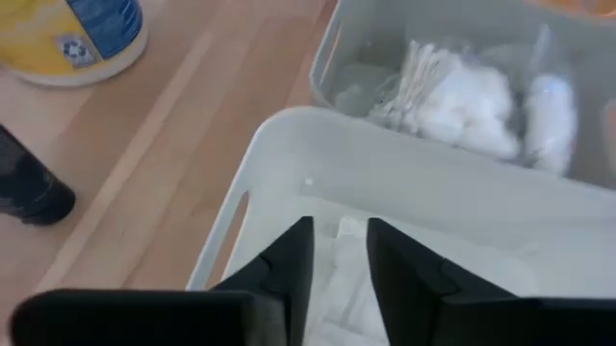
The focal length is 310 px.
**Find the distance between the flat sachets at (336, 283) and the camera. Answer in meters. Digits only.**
0.177

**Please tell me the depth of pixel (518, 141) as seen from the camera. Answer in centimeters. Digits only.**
18.2

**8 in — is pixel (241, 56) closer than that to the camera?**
No.

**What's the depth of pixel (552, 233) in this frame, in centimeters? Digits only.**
17.2

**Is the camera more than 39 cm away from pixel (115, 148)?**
No.

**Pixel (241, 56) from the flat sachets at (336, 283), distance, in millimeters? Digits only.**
201

